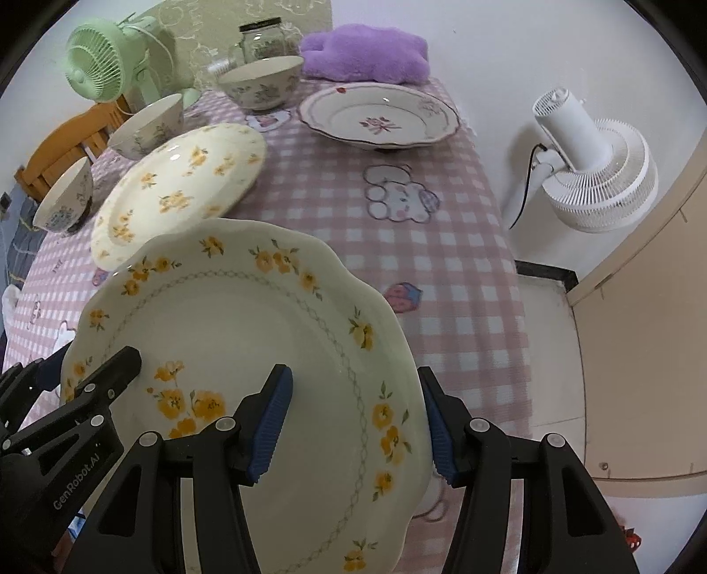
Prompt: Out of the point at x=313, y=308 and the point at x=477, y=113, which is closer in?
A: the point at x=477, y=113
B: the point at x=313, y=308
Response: B

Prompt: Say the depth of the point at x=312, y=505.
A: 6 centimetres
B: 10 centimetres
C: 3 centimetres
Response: B

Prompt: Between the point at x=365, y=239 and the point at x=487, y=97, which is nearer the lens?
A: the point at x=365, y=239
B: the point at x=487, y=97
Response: A

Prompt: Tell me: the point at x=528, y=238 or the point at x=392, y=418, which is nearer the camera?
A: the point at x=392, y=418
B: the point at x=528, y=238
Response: A

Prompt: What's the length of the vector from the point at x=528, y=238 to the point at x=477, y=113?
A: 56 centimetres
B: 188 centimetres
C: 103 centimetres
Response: A

